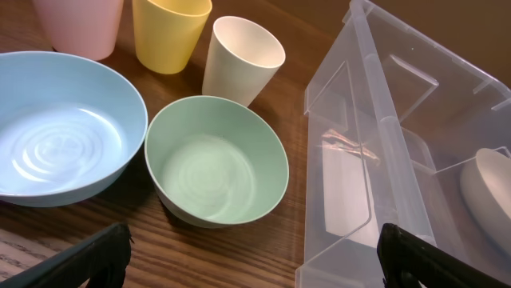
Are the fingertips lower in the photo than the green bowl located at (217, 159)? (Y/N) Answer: Y.
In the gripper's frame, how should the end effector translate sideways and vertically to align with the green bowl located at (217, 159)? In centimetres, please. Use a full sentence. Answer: In gripper coordinates, pointing the fingers straight at the green bowl located at (217, 159) calls for a shift of 3.8 centimetres left and 5.2 centimetres down.
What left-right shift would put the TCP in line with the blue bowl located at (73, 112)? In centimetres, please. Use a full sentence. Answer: Relative to the jaws, the side-to-side position of the blue bowl located at (73, 112) is 15.5 centimetres left.
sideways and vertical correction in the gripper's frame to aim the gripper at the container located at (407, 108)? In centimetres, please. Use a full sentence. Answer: The alignment correction needed for the container located at (407, 108) in the gripper's frame is 24.1 centimetres right and 5.8 centimetres down.
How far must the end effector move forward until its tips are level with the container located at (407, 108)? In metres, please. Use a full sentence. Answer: Depth-wise, along the approach, the container located at (407, 108) lies in front of the fingers by 0.328 metres.
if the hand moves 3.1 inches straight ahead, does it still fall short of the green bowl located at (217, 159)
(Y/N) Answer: Y
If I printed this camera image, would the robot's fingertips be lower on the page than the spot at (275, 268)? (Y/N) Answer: N.
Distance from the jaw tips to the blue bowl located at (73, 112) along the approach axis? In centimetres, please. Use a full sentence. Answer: To be level with the blue bowl located at (73, 112), the gripper must still advance 13.7 centimetres.
